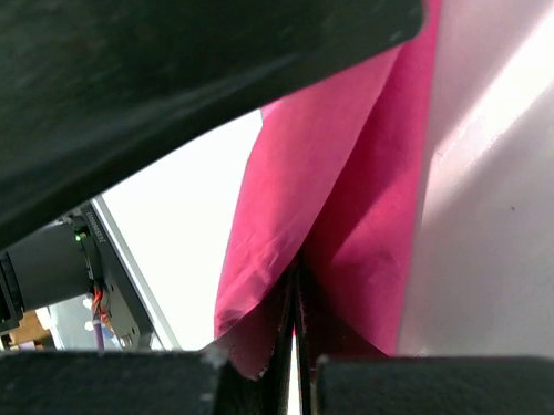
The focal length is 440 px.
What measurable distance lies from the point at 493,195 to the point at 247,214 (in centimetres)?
8.9

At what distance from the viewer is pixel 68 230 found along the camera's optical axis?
35.8 centimetres

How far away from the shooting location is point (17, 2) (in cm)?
4.0

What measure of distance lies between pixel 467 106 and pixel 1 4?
0.09 m

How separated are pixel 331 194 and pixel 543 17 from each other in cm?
6.7

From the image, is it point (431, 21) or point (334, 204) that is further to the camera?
point (334, 204)

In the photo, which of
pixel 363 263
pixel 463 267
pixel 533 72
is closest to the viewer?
pixel 533 72

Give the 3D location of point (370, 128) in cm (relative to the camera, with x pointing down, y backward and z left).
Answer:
(-2.0, -11.2, -2.4)

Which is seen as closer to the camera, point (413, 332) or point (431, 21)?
point (431, 21)

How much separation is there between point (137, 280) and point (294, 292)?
225mm

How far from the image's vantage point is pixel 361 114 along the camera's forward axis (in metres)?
0.11

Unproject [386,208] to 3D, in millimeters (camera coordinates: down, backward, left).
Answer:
(0, -115, -29)

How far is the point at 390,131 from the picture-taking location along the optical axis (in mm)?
108

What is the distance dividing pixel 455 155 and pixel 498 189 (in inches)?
0.49

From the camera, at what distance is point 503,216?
0.303 feet

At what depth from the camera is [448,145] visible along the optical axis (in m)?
0.10

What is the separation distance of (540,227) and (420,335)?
0.156 feet

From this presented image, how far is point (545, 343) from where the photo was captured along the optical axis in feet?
0.30

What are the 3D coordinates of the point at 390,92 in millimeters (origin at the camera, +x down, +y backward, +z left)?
(-28, -105, -28)

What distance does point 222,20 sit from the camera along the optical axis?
0.04m

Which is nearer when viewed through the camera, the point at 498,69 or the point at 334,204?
the point at 498,69

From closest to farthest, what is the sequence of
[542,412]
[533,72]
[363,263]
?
[542,412] → [533,72] → [363,263]

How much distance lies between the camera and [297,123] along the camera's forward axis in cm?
12.7
